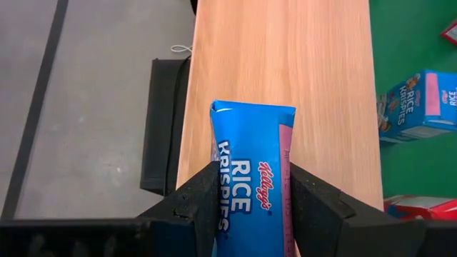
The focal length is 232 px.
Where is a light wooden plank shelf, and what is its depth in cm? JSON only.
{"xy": [286, 71], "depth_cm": 25.9}
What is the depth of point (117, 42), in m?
1.40
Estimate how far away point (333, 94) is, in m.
0.25
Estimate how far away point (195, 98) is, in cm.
25.7
